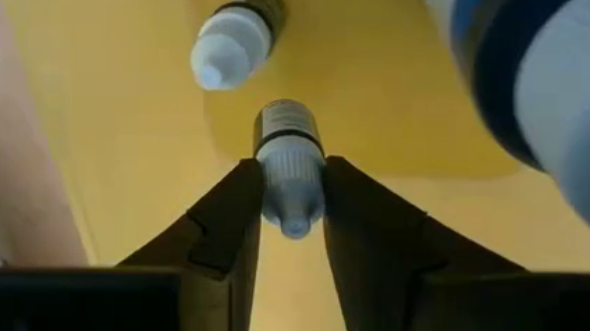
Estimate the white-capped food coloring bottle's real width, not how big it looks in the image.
1.3 centimetres
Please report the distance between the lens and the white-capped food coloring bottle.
10.0 centimetres
